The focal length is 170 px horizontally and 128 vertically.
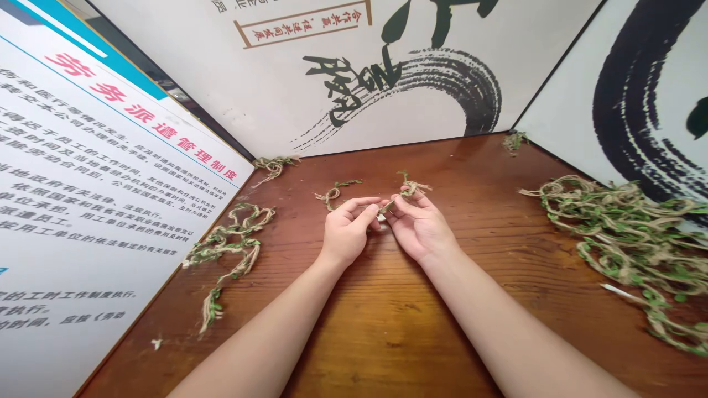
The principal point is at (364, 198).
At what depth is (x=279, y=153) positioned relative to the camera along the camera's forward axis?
48.3cm

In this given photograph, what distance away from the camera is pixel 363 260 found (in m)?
0.275

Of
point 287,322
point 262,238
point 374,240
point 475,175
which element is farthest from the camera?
point 475,175

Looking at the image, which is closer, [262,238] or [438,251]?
[438,251]

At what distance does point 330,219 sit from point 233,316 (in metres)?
0.231

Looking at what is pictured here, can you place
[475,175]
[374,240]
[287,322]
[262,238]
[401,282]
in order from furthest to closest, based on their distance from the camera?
1. [475,175]
2. [262,238]
3. [374,240]
4. [401,282]
5. [287,322]

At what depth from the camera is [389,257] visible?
271 millimetres

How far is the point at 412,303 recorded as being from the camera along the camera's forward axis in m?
0.224

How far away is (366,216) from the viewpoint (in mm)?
238

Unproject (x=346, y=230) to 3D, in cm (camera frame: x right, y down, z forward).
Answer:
(-2.3, 5.4, 21.9)

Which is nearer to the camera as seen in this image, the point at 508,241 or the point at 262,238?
the point at 508,241

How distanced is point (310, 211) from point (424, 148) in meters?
0.356

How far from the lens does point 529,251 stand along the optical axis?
250 mm

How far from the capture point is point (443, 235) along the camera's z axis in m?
0.214

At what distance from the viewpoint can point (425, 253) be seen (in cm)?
22.0

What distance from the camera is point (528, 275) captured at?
23.0cm

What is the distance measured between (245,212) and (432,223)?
0.391 metres

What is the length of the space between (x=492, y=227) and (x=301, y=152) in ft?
1.604

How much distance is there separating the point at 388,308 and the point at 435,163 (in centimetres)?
37.7

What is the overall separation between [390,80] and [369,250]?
1.369 feet

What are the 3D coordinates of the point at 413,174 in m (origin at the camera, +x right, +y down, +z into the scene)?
(0.112, -0.071, 0.392)

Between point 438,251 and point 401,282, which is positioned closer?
point 438,251

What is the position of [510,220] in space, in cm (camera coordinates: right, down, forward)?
(24.0, 4.9, 28.5)
